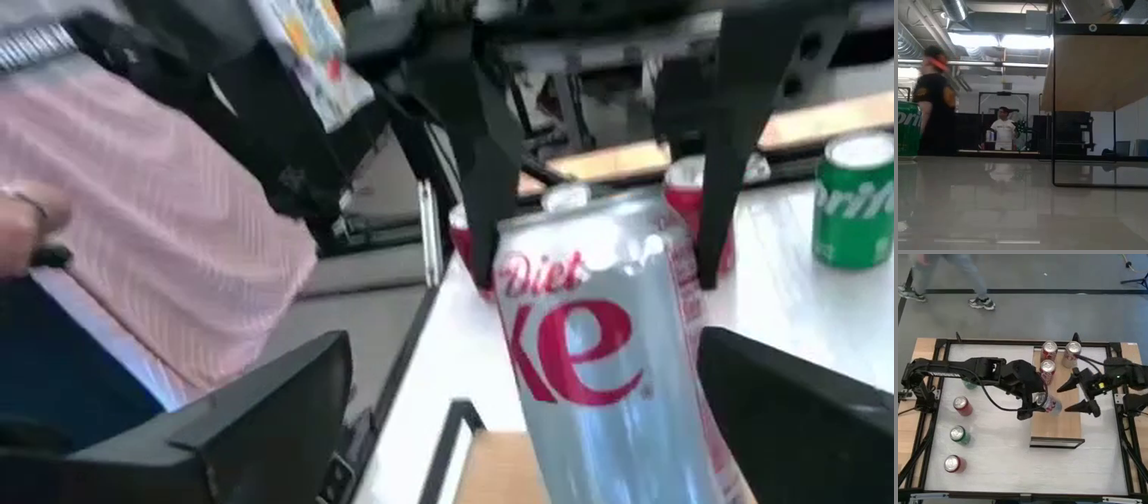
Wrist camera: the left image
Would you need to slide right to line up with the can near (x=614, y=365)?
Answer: Yes
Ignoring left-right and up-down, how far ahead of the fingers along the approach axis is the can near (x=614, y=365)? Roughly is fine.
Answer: Looking down the gripper's axis, the fingertips are behind the can near (x=614, y=365) by 2 centimetres.
